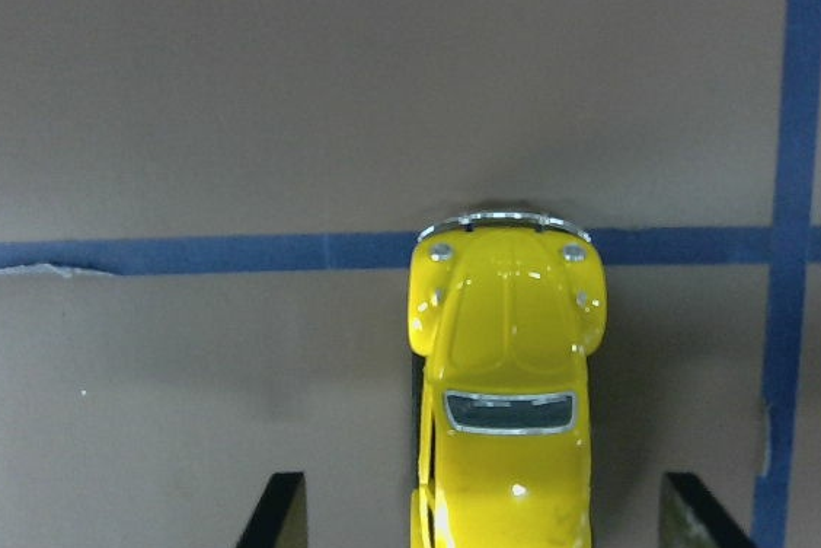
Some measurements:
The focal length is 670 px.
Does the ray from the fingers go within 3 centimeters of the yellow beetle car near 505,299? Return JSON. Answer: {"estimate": false}
